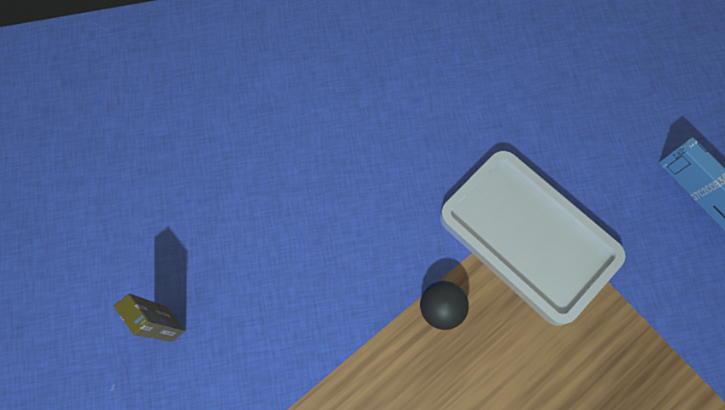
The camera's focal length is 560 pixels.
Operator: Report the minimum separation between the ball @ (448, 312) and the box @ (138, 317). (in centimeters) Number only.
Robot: 19.9
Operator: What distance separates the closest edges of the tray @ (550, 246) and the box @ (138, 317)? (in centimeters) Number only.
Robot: 24.0
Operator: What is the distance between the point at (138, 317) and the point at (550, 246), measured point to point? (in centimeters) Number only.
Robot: 33.7
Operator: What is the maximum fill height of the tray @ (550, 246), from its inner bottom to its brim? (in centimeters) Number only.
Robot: 0.8
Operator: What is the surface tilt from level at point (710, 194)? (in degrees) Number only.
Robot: 90
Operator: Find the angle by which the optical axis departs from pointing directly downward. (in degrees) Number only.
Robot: 17
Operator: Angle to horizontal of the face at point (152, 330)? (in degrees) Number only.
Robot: 90
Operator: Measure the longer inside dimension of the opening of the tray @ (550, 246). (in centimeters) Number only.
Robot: 12.7
